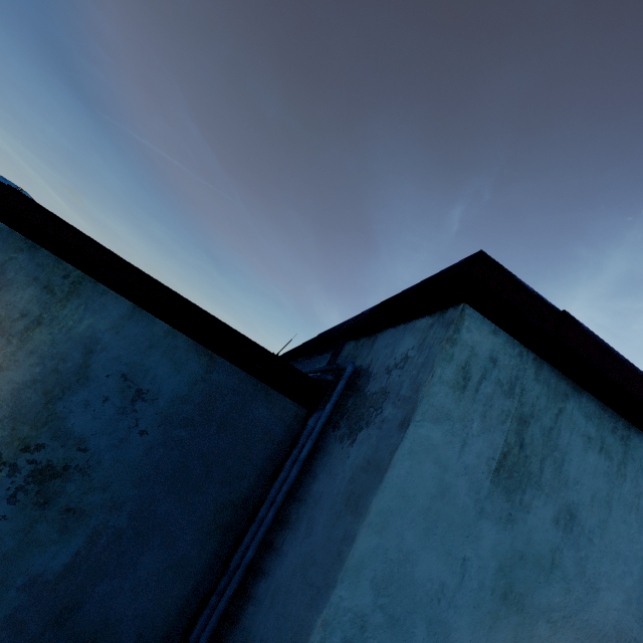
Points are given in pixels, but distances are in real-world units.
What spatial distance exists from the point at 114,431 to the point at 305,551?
1795 millimetres

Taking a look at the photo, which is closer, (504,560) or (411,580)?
(411,580)

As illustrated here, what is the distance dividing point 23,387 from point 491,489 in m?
3.17

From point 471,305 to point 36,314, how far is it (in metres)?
3.11

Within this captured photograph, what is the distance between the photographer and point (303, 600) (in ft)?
4.61

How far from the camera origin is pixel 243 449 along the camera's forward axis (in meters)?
2.74

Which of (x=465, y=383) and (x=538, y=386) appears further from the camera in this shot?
(x=538, y=386)

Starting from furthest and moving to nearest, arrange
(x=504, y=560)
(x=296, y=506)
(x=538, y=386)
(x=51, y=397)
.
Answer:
(x=51, y=397) → (x=296, y=506) → (x=538, y=386) → (x=504, y=560)

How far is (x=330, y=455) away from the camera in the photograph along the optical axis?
81.0 inches

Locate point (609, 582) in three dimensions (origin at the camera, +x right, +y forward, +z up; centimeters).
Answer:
(146, 163, -132)

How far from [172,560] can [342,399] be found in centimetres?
179

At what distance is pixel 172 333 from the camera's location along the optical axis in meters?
2.75

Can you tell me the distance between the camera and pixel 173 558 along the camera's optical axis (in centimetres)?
246

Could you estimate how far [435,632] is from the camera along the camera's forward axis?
1.34m

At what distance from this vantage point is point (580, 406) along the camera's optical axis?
5.85 feet

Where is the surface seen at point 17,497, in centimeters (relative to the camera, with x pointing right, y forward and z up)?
(-215, 227, -125)

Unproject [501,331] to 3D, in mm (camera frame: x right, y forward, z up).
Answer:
(968, 1726, -51)

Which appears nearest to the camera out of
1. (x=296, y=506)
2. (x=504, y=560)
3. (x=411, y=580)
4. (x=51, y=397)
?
(x=411, y=580)

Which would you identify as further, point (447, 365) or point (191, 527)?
point (191, 527)

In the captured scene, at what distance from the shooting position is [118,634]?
229 centimetres

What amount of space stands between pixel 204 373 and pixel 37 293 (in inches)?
55.7

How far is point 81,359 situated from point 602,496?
354cm

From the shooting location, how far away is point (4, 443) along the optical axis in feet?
7.57
